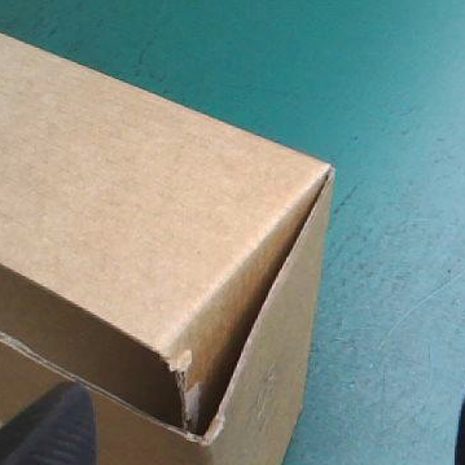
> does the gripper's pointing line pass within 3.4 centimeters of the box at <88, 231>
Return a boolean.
false
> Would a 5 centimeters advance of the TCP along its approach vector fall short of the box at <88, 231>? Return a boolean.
true
